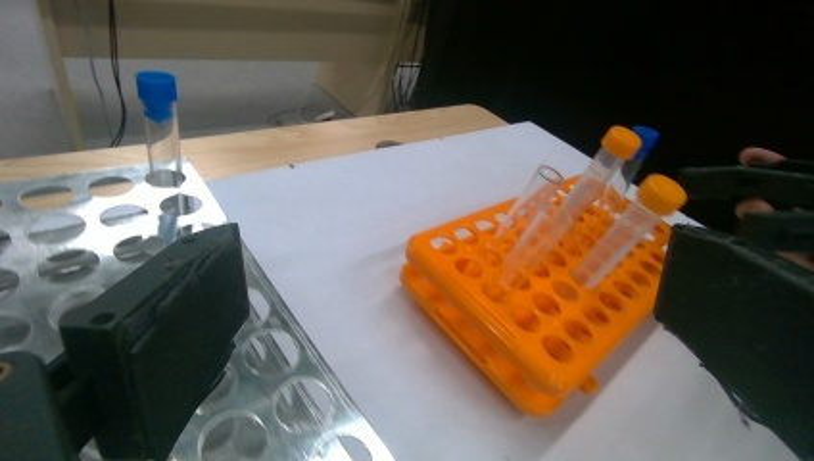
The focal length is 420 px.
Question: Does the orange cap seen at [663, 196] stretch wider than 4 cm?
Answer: No.

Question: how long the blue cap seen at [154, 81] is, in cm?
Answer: 2.3

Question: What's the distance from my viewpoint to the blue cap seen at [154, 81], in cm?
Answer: 18.4

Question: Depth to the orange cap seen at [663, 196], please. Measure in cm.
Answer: 21.0

